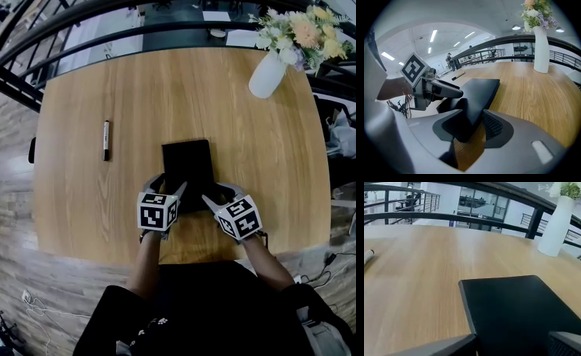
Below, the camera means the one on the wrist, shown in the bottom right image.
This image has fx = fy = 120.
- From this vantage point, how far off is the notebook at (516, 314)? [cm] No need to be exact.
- 11 cm.
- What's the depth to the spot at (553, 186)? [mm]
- 300 mm.
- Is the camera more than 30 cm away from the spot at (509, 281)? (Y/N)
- N.
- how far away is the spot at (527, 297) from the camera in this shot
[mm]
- 130 mm.
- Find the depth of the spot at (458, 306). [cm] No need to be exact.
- 15 cm.
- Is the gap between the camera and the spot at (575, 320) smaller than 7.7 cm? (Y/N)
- N.
